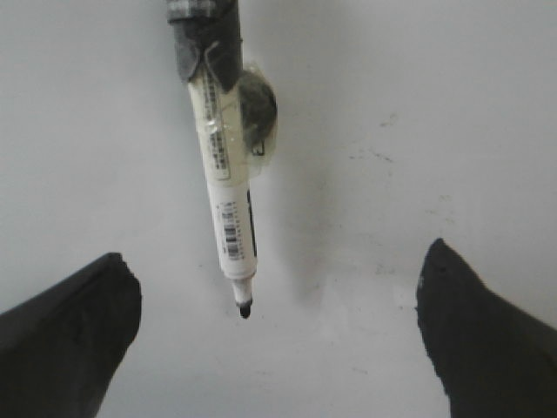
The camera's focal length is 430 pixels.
distance from camera to point <439, 270>?
Answer: Somewhere near 10.3cm.
am i right that point <23, 386> is further from camera than point <425, 240>
True or false?
Answer: false
Is the camera closer to point <88, 63> than to point <543, 318>? True or false?
Answer: true
Find the depth of point <68, 151>.
Answer: Its depth is about 17.6cm.
What's the camera's distance to point <16, 263>?
Answer: The depth is 19.5cm.
